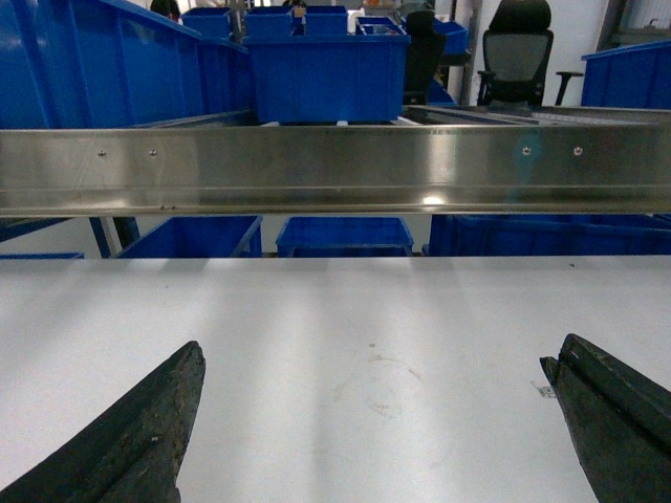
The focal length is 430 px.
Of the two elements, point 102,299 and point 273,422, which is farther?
point 102,299

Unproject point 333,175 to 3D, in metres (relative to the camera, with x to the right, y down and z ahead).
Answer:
(-0.014, -0.096, 0.480)

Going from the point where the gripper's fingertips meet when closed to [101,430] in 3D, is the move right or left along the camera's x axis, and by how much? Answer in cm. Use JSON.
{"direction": "left", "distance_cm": 5.0}

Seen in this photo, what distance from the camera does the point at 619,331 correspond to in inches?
17.44

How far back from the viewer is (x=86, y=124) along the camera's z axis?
49.0cm

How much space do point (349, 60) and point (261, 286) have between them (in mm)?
604

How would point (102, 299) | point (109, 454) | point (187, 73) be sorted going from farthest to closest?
point (187, 73), point (102, 299), point (109, 454)

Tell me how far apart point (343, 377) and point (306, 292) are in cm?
14.3

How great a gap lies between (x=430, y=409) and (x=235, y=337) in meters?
0.20

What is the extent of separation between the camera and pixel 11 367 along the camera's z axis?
1.309 feet

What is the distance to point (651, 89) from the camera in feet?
3.39

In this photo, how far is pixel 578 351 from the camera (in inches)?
3.73

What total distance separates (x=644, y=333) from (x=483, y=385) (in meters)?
0.20

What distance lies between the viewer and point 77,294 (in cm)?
50.0

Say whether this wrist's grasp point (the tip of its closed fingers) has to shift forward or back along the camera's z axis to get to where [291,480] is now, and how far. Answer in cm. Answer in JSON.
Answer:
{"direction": "forward", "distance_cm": 19.9}

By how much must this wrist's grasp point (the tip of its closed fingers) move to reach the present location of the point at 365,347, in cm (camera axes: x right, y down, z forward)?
(1.0, 6.3, 31.9)

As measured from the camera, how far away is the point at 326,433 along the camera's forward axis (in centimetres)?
33.3

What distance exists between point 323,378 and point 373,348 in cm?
6.2

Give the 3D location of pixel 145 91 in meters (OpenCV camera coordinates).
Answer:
(-0.299, -0.252, 0.631)

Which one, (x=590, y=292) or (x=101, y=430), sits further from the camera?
(x=590, y=292)

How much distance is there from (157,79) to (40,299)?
15.07 inches

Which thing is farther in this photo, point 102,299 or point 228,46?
point 228,46

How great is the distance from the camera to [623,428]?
0.08m

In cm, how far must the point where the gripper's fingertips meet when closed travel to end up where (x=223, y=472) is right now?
26.1

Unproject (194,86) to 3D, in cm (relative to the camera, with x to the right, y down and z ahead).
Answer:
(-29.1, -33.5, 81.4)

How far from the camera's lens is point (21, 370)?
1.299 feet

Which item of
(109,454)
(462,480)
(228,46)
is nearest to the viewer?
(109,454)
